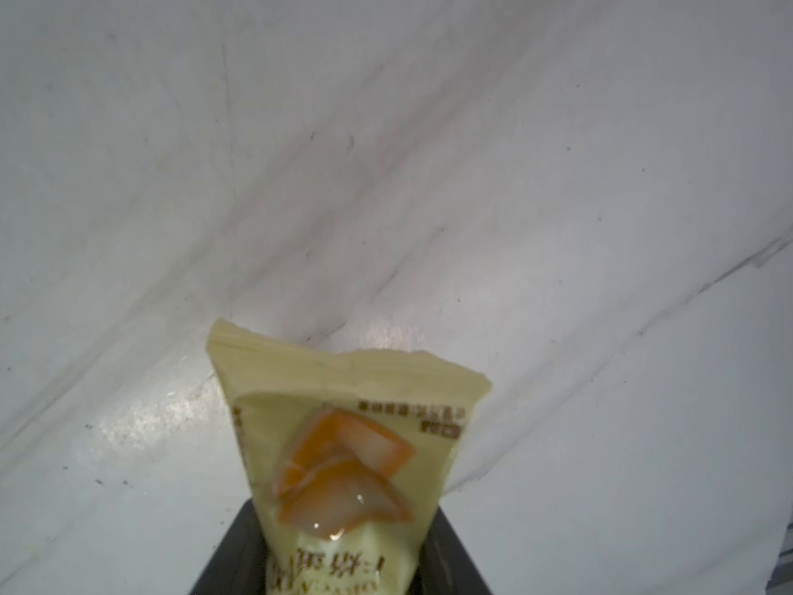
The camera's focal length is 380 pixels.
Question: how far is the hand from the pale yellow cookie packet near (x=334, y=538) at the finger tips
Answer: 2.8cm

